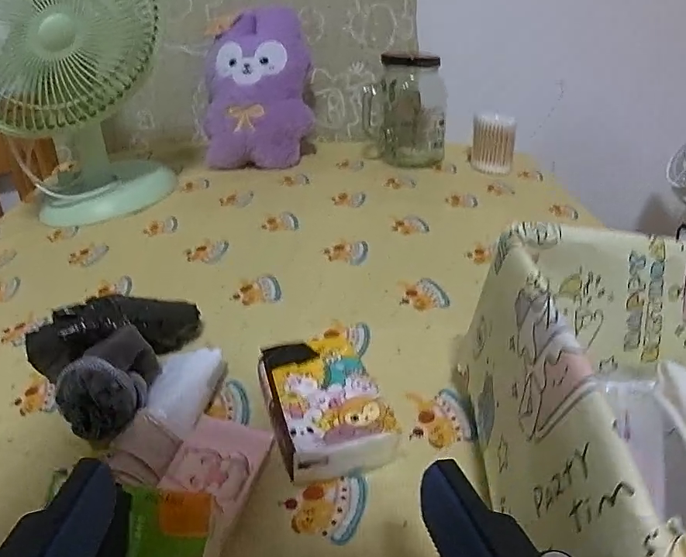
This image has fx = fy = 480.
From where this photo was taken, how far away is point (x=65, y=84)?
356 millimetres
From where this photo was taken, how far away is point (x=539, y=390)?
143 millimetres
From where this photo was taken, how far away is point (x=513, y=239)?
189 millimetres
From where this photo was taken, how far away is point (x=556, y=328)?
141 millimetres
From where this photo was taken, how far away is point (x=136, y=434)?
196 millimetres
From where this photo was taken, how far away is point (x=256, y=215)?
454 millimetres
